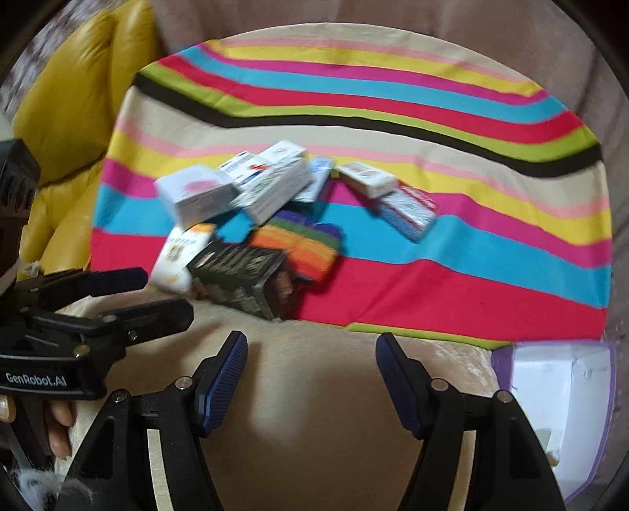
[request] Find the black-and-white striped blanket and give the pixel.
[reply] Not found.
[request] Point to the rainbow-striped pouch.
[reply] (303, 246)
